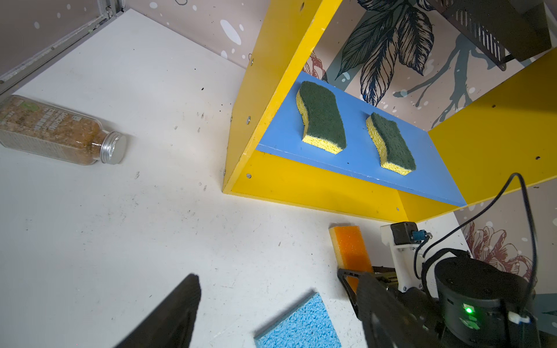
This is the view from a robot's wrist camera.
Q: If the camera image is displayed rotated a half-turn, which side, left or right, would the green-topped sponge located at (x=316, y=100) be on relative to the bottle located at (x=45, y=134)?
A: left
Q: Poking the green-topped sponge so it drifts away from the bottle located at (x=45, y=134): right or left side, as the camera sees it?
A: left
